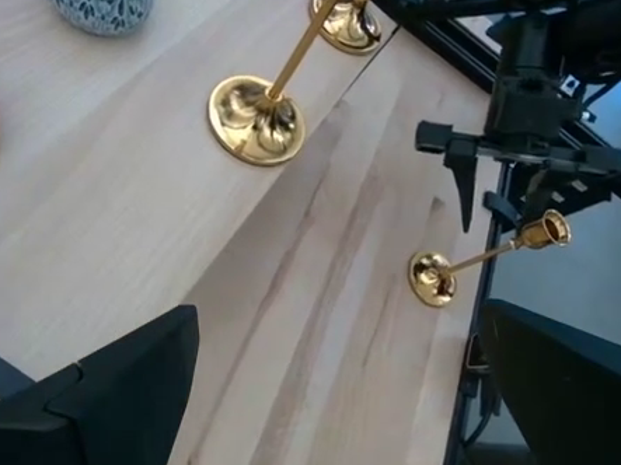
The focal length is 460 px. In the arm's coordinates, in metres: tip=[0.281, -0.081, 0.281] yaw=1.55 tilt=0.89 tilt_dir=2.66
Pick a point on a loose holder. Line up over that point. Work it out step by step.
Loose holder: at (487, 255)
Spot straight below the gripper: (180, 381)
Error right in the image ≈ 0.316 m
Error up in the image ≈ 0.145 m
Image right, in the arm's axes = (cos(yaw), sin(yaw)) = (cos(1.55), sin(1.55)) = (0.021, 1.000)
Image up, in the arm's axes = (-sin(yaw), cos(yaw)) = (-1.000, 0.021)
Move = error right · image right + error up · image up = 0.316 · (0.021, 1.000) + 0.145 · (-1.000, 0.021) = (-0.138, 0.319) m
Goal = tip + move = (0.281, -0.081) + (-0.138, 0.319) = (0.143, 0.238) m
Length of the move = √((-0.138)² + 0.319²) = 0.348 m
Lined up before the move (within 0.02 m)? 0.348 ≥ 0.02, so no
